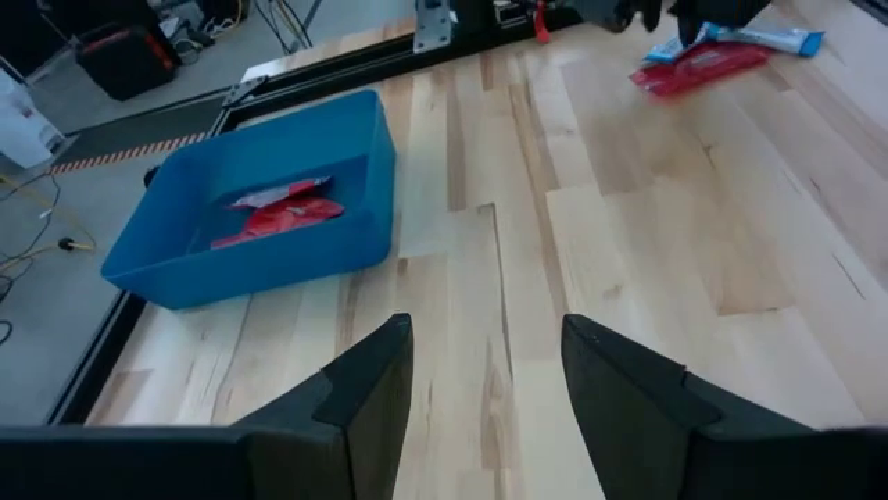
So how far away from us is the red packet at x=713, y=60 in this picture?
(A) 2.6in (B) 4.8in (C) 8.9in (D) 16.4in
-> (D) 16.4in
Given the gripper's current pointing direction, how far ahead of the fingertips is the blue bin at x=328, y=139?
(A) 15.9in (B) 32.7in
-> (A) 15.9in
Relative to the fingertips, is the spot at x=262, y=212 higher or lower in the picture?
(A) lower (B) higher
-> (B) higher
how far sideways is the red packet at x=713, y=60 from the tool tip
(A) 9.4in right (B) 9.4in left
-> (A) 9.4in right
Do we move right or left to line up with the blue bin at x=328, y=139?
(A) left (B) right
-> (A) left
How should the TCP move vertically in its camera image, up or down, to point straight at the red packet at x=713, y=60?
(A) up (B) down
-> (A) up
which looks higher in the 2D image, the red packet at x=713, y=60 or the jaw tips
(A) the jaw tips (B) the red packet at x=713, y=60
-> (B) the red packet at x=713, y=60
